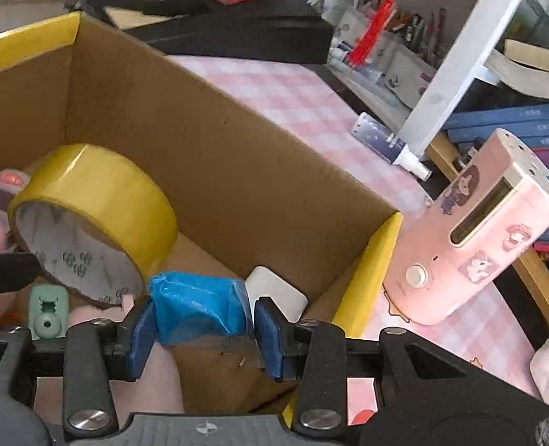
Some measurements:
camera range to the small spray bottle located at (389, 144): 46.5 centimetres.
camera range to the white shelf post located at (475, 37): 38.0 centimetres.
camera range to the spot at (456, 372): 7.5 centimetres.
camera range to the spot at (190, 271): 25.8 centimetres.
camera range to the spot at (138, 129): 23.5 centimetres.
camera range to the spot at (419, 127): 47.1 centimetres.
